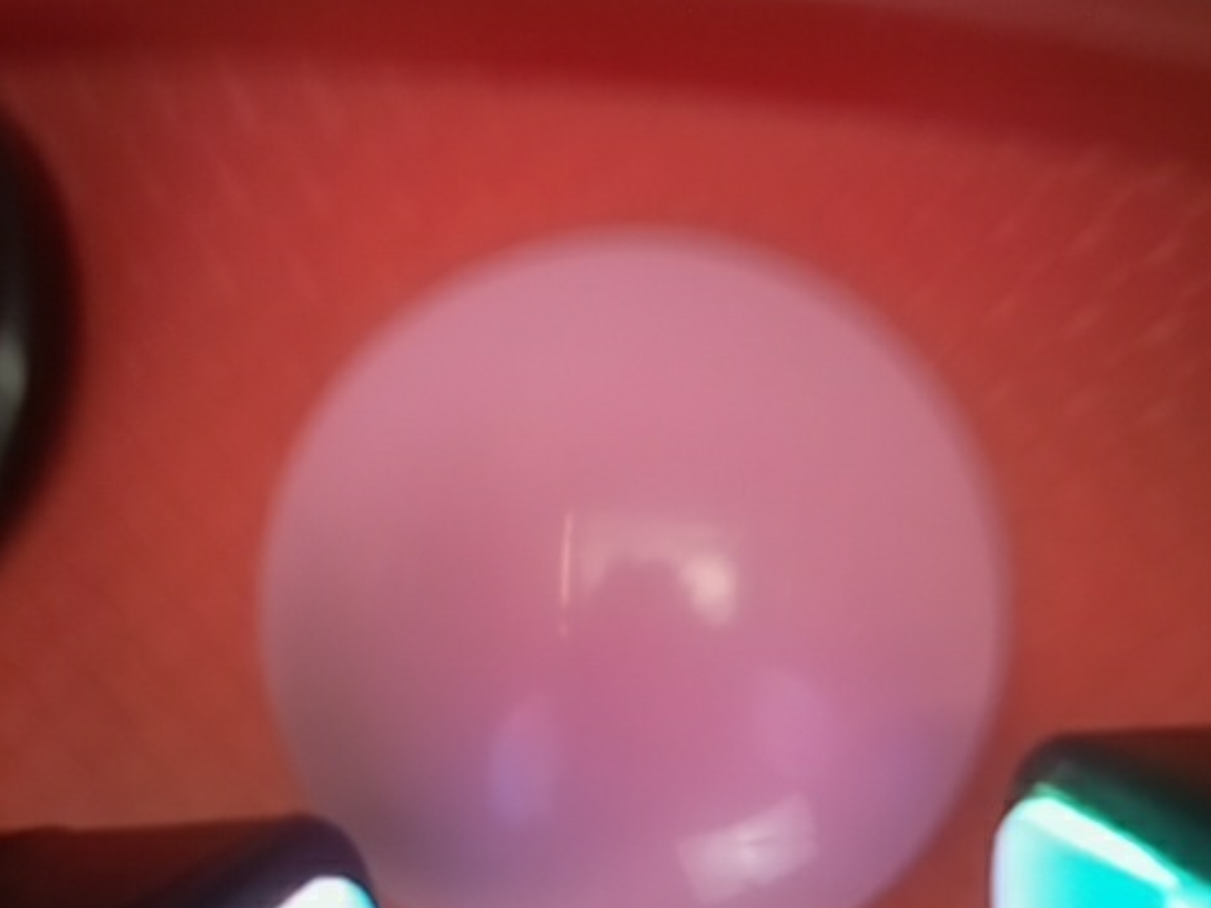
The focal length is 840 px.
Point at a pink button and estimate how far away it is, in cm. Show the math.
Position in the image: (637, 558)
Edge pixels: (263, 609), (1005, 609)
Apparent size = 1005 − 263 = 742 px
Real size ≈ 10.0 cm
Distance = focal length × real size ÷ apparent size = 840 × 10.0 ÷ 742 = 11.3 cm
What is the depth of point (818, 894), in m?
0.111
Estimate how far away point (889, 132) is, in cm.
11.4
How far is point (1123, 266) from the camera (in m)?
0.115
